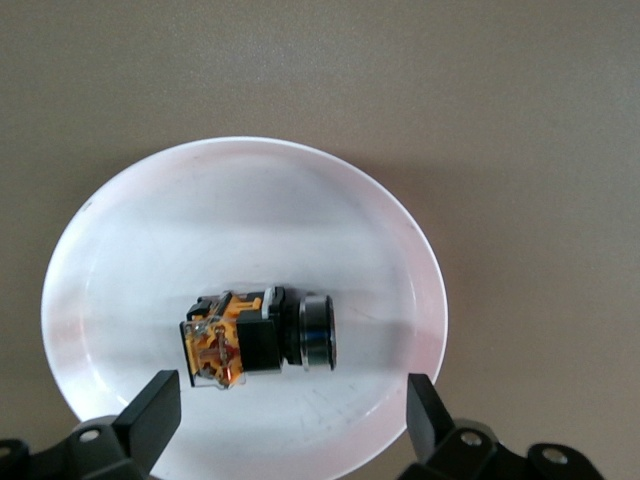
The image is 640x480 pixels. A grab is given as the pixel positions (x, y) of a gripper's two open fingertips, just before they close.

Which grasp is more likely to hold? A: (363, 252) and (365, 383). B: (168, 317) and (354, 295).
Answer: B

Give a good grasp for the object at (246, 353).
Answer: [[257, 254], [291, 381]]

